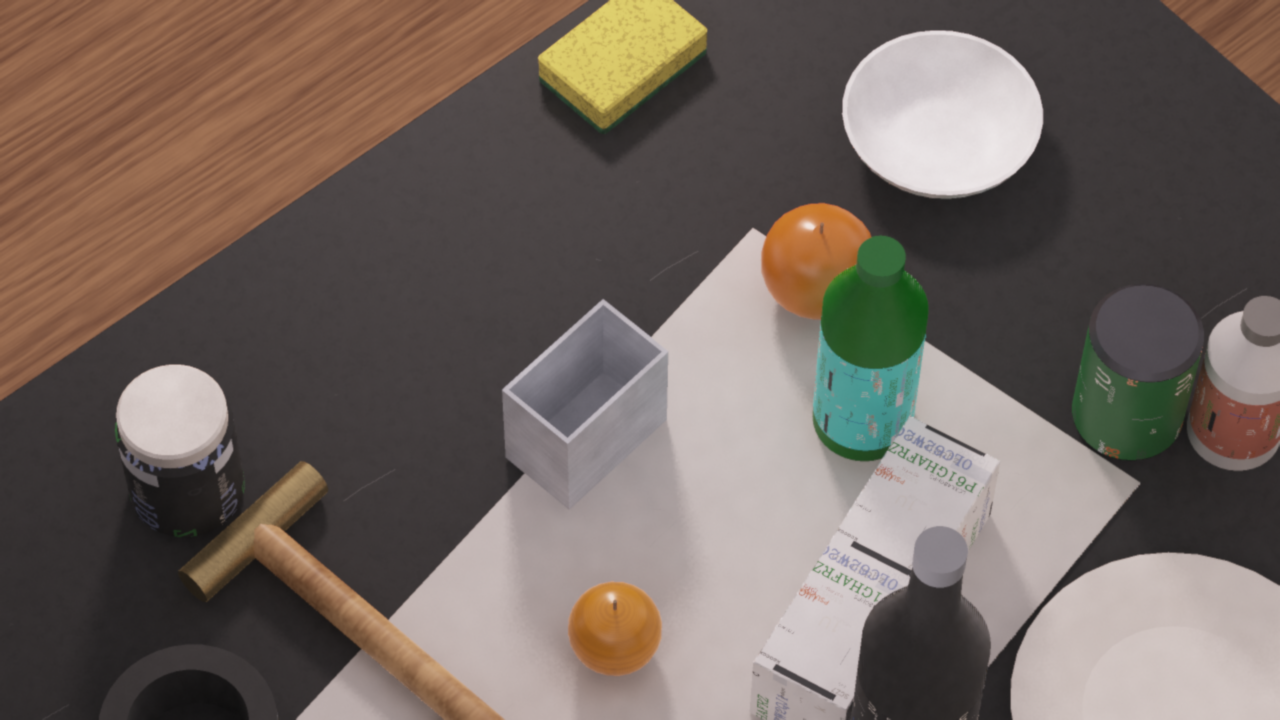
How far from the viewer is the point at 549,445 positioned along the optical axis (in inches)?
91.68

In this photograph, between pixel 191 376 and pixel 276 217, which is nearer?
pixel 191 376

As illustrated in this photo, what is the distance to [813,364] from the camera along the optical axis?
2438mm

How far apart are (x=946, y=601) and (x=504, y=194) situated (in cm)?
59.0

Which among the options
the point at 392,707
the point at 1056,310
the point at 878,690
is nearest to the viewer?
the point at 878,690

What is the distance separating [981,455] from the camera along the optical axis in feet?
7.606

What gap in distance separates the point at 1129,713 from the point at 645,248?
0.468m

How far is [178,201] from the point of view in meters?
3.492

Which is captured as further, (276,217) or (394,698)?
(276,217)

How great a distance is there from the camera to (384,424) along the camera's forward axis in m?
2.415

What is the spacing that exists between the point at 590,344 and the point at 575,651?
0.214m

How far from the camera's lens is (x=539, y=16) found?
3608 millimetres

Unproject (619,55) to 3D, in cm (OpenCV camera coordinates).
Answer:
(-1.4, -21.3, 253.6)

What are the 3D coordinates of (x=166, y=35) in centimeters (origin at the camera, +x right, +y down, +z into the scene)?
(-46.9, -32.2, 359.4)

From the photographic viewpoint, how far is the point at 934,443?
2323mm

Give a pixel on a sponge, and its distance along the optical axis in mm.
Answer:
(621, 58), 2535 mm

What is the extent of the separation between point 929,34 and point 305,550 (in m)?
0.581

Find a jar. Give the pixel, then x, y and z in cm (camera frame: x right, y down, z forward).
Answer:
(179, 451), at (-29.0, 5.8, 228.2)

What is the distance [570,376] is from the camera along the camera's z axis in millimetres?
2391
